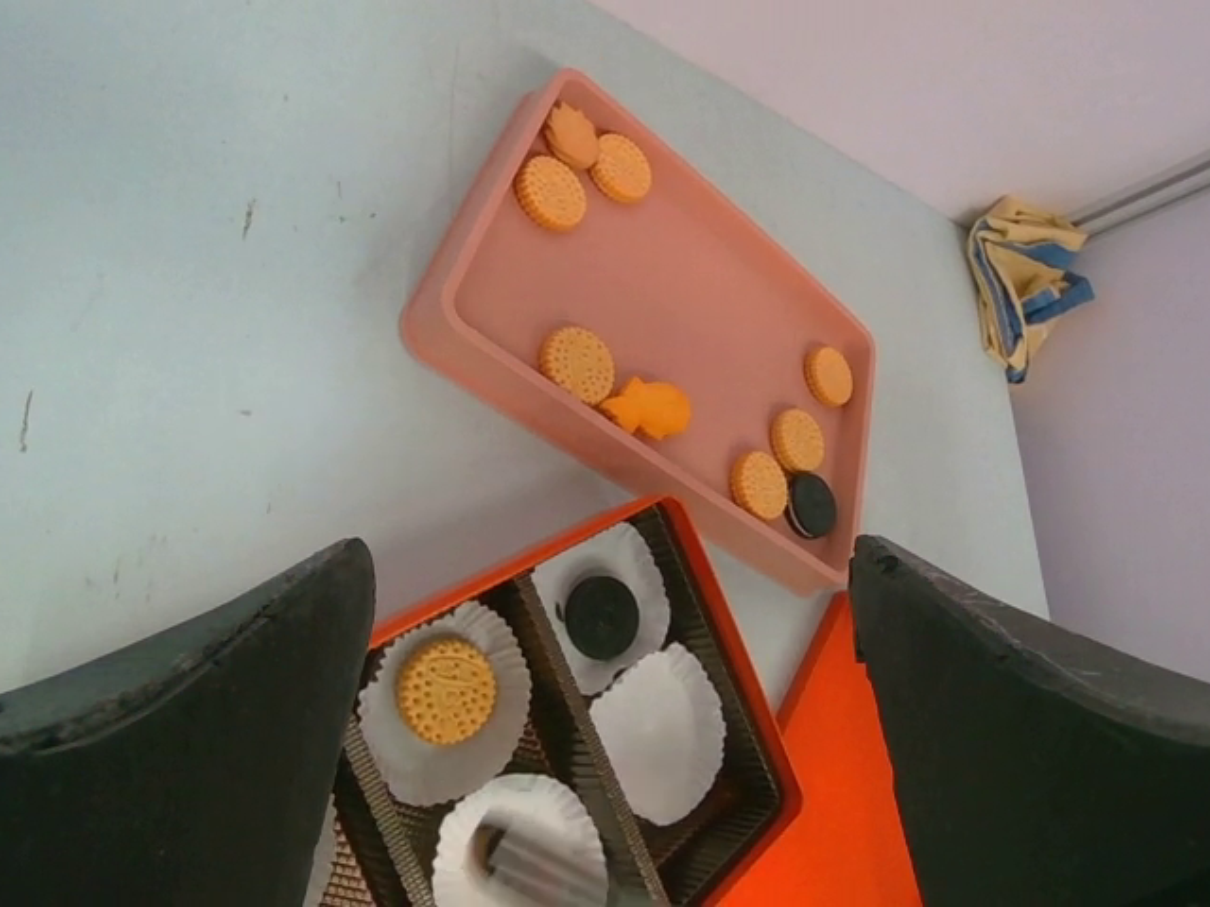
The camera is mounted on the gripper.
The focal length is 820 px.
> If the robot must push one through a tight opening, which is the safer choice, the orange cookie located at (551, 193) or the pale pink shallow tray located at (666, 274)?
The orange cookie.
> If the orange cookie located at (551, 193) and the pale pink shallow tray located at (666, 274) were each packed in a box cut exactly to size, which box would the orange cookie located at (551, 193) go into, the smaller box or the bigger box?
The smaller box.
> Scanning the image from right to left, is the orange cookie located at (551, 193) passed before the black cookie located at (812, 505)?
No.
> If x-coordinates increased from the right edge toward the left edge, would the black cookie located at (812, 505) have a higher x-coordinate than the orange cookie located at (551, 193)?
No.
